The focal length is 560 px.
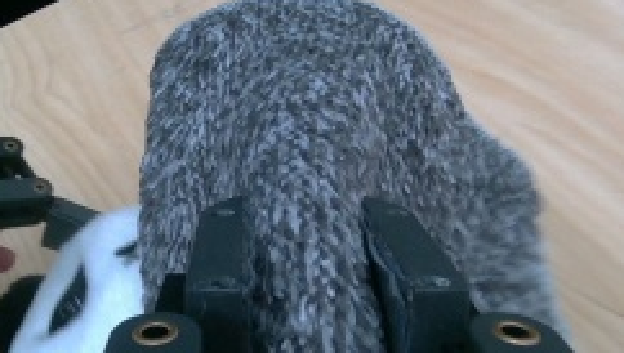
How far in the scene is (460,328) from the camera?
8.0 centimetres

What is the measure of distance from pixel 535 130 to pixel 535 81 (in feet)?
0.122

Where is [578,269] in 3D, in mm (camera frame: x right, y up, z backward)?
(121, -43, -266)

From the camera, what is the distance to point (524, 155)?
1.003ft

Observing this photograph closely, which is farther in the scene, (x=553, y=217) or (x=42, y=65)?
(x=42, y=65)

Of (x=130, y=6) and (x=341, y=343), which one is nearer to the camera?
(x=341, y=343)

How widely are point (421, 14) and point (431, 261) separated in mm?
319

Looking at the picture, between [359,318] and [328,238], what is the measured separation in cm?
1.5

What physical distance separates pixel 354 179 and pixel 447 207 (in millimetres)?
47

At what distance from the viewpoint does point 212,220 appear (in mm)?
96

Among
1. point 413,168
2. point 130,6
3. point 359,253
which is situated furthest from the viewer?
point 130,6

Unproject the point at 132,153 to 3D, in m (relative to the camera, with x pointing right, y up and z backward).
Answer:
(-0.106, 0.014, -0.323)

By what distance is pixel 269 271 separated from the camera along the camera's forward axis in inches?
3.59

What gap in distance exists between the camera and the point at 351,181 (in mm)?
115

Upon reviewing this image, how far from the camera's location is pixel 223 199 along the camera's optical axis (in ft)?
0.372

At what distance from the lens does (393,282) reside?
85 mm

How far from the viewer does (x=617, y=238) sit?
27.4 cm

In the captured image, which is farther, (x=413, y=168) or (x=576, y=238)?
(x=576, y=238)

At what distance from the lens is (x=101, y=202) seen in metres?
0.302

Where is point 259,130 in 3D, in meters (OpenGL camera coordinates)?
(-0.012, 0.010, -0.127)

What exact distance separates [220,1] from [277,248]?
13.48 inches

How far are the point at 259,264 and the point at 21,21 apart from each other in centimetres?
40.0

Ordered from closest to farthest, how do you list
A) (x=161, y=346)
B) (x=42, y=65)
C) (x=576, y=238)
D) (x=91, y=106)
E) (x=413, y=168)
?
(x=161, y=346), (x=413, y=168), (x=576, y=238), (x=91, y=106), (x=42, y=65)
